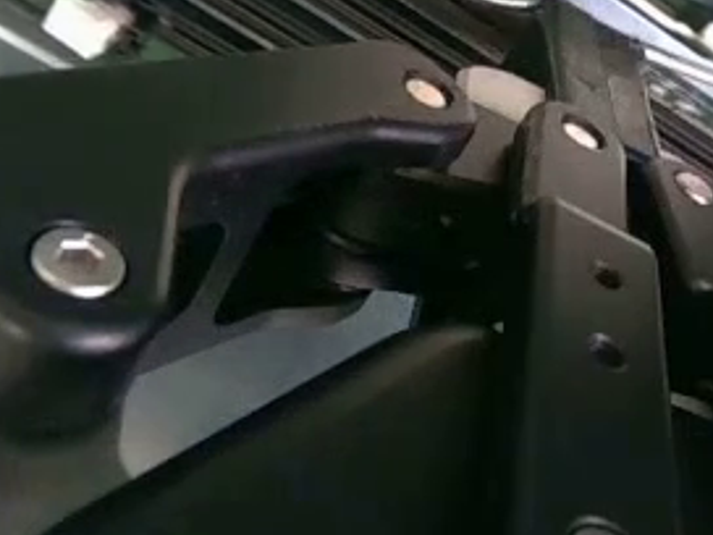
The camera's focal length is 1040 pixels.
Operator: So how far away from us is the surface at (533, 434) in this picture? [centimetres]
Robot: That's 7.4 centimetres.
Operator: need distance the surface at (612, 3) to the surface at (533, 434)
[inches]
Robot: About 4.0 inches apart.
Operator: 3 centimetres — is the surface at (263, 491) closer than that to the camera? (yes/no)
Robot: no
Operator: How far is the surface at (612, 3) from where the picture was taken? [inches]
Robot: 6.2 inches from the camera.
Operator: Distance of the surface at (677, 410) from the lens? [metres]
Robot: Somewhere near 0.096 metres.
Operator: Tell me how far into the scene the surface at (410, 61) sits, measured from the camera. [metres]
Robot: Close to 0.117 metres.
